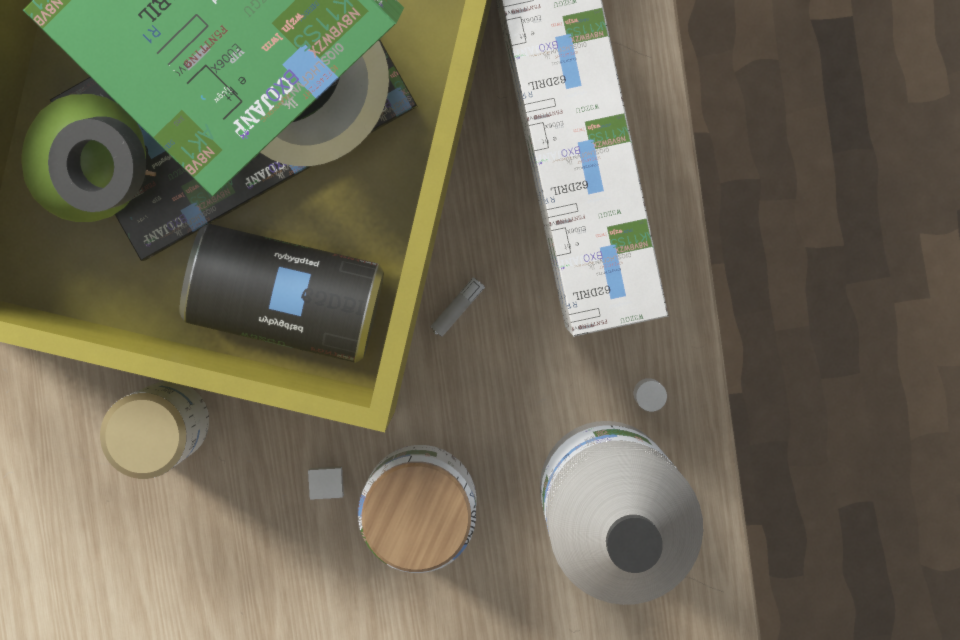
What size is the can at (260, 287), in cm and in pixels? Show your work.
Physical size ≈ 12.3 cm
Edge pixels: (186, 270), (374, 315)
Apparent size = √((374 - 186)² + (315 - 270)²) = 193 px
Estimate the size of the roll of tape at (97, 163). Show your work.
Physical size ≈ 6.1 cm
Edge pixels: (50, 175), (144, 152)
Apparent size = √((144 - 50)² + (175 - 152)²) = 97 px
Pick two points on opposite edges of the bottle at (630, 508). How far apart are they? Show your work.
Physical size ≈ 8.5 cm
Edge pixels: (548, 529), (694, 493)
Apparent size = √((694 - 548)² + (529 - 493)²) = 150 px
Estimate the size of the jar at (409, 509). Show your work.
Physical size ≈ 7.3 cm
Edge pixels: (358, 509), (475, 509)
Apparent size = 475 - 358 = 117 px
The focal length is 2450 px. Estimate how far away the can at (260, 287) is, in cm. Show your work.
Depth = focal length × physical size / apparent size = 2450 × 12.3 / 193 = 156.1 cm
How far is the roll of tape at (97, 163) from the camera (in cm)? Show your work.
Depth = focal length × physical size / apparent size = 2450 × 6.1 / 97 = 154.1 cm
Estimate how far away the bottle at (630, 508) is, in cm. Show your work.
Depth = focal length × physical size / apparent size = 2450 × 8.5 / 150 = 138.8 cm
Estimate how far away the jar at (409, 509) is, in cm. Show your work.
Depth = focal length × physical size / apparent size = 2450 × 7.3 / 117 = 152.9 cm
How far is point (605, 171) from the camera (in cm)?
147.0
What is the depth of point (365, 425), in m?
1.459
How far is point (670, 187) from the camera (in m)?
1.624
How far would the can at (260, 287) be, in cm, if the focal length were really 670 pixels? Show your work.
Depth = focal length × physical size / apparent size = 670 × 12.3 / 193 = 42.7 cm
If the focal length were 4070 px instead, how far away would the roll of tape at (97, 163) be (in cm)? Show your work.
Depth = focal length × physical size / apparent size = 4070 × 6.1 / 97 = 255.9 cm
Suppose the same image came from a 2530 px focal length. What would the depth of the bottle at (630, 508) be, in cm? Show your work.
Depth = focal length × physical size / apparent size = 2530 × 8.5 / 150 = 143.4 cm
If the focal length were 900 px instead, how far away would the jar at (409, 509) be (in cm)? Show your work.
Depth = focal length × physical size / apparent size = 900 × 7.3 / 117 = 56.2 cm
